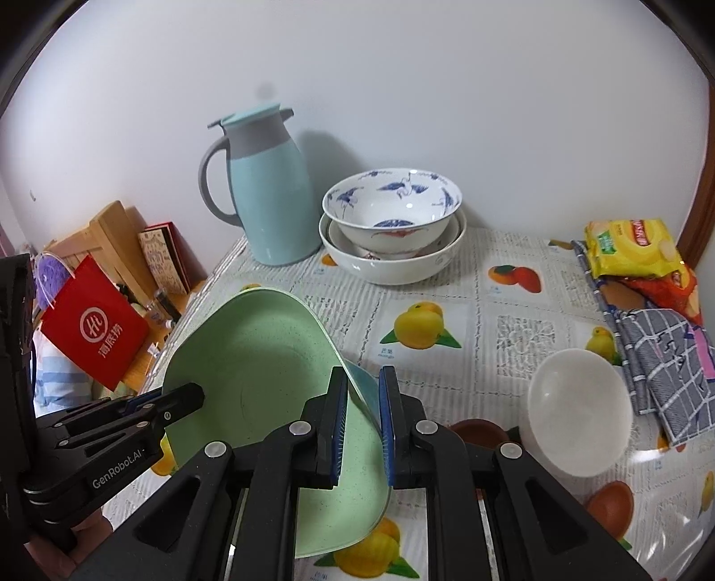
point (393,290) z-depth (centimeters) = 35.1
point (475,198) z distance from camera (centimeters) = 40.3
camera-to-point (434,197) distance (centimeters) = 36.8
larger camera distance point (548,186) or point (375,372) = point (548,186)
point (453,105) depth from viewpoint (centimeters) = 30.3
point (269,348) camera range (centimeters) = 15.1
